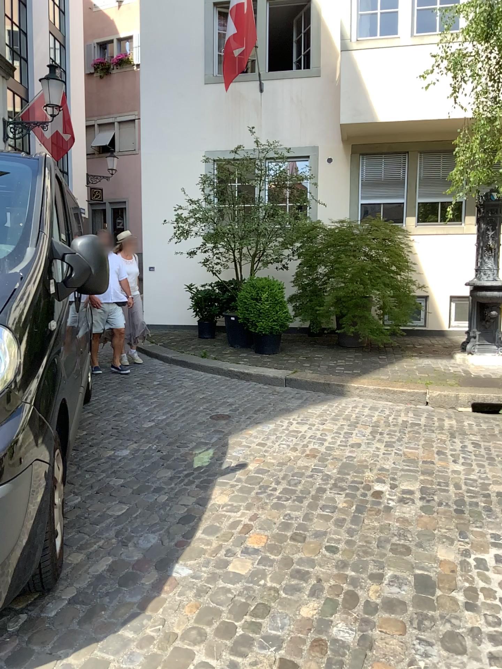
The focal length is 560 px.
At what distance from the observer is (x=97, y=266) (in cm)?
261

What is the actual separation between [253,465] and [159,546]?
1.18 m

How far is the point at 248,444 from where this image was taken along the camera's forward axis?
4.14 metres

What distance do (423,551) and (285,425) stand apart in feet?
7.12

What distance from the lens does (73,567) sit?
2.42 meters

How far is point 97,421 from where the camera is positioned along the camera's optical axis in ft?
15.0

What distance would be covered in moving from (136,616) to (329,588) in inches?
30.8

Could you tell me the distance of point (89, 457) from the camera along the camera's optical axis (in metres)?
3.75

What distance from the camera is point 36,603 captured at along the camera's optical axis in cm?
217

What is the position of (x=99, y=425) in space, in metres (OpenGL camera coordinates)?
(-1.22, -0.75, -4.45)

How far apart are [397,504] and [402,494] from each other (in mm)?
161

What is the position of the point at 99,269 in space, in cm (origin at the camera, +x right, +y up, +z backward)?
(-72, 30, -263)

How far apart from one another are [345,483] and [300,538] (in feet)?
2.51

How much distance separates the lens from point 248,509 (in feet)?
9.87

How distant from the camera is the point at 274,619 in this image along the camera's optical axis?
2.08m

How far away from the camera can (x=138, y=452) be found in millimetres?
3877

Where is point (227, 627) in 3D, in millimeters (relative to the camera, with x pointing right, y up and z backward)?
(-90, -1076, -2031)
